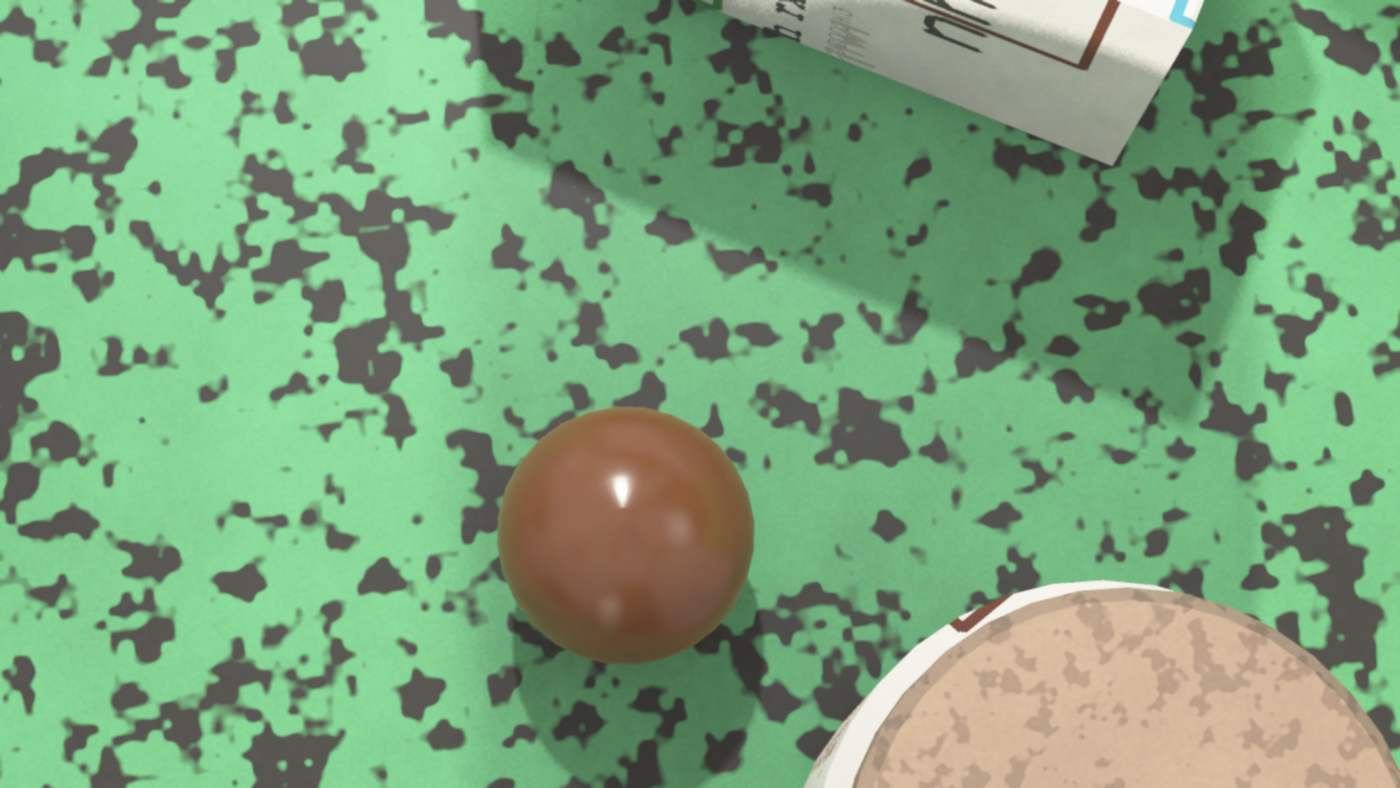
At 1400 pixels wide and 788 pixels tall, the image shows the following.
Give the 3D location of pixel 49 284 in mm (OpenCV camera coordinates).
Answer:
(-117, -20, 424)

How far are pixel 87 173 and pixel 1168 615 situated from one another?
222 mm

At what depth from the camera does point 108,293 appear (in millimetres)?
424

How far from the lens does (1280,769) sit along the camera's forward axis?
0.302m

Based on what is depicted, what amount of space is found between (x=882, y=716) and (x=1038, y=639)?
0.088ft

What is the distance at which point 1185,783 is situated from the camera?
301 mm

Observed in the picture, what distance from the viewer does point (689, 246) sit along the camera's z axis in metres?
0.426

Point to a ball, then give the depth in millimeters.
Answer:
(626, 535), 372 millimeters

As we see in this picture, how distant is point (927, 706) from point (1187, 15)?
12.3cm

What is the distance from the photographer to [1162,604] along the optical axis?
12.04 inches

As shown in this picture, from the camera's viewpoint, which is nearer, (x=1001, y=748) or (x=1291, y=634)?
(x=1001, y=748)

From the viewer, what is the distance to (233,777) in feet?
1.332

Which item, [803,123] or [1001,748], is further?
[803,123]

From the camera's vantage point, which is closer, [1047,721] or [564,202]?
[1047,721]

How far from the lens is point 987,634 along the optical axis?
0.306 m

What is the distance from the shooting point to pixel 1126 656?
0.999 ft

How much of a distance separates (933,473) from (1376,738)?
0.127 meters

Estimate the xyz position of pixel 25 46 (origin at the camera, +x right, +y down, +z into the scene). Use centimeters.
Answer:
(-12.4, -6.4, 43.3)
